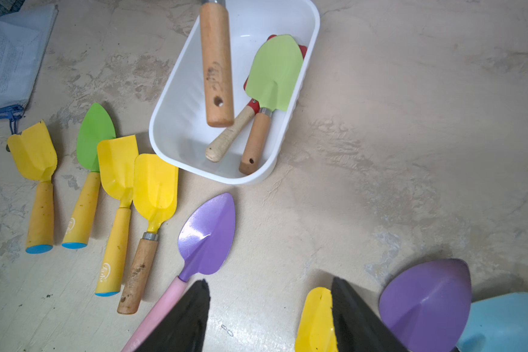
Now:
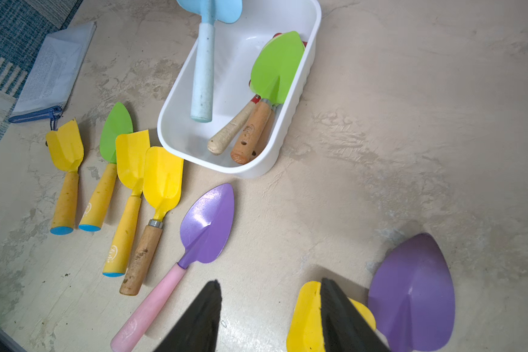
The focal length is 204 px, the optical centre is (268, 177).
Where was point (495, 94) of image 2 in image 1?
[473, 105]
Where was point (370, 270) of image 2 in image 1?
[369, 272]
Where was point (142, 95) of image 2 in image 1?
[122, 95]
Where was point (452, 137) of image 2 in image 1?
[438, 145]
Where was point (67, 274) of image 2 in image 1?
[48, 295]
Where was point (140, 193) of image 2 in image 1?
[129, 204]
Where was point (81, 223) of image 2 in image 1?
[65, 241]
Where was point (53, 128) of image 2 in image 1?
[14, 130]
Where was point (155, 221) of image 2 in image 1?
[149, 234]
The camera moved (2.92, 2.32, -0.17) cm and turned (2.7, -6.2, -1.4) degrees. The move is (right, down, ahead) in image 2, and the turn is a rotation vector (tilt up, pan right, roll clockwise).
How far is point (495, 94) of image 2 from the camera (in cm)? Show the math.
Same point in image 1: (473, 105)
Lens distortion: small
Corrected for the turn = (473, 105) rotated by (-2.7, 6.2, 1.4) degrees = (521, 113)
Shift in x = 521 - 495 = 26 px
Pixels from centre = 521 - 268 = 253 px
Depth = (focal length * move right - pixels from centre * move ahead) / shift = (204 * 2.92 - 253 * (-0.17)) / 26 = (595.68 - (-43.01)) / 26 = 638.69 / 26 = 24.6 cm
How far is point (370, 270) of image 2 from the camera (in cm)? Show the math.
Same point in image 1: (369, 272)
Lens distortion: small, but non-square pixels can throw off triangulation
Estimated depth ≈ 22.4 cm
